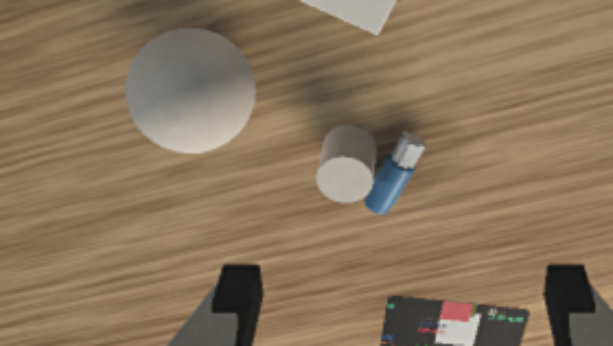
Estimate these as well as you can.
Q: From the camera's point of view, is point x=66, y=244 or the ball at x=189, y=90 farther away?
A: The more distant is point x=66, y=244.
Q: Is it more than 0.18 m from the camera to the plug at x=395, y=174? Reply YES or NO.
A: YES
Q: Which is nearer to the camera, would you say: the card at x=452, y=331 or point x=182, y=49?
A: Point x=182, y=49 is closest.
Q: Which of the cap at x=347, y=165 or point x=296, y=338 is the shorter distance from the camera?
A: The cap at x=347, y=165, by the look of it.
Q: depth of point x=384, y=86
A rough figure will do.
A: Roughly 0.36 m from the viewpoint.
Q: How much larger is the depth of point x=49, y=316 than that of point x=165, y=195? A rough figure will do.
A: 0.07 m farther.
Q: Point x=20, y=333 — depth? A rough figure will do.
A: Close to 0.51 m.
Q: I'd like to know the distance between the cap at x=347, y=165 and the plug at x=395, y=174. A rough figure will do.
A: That's roughly 0.03 m.
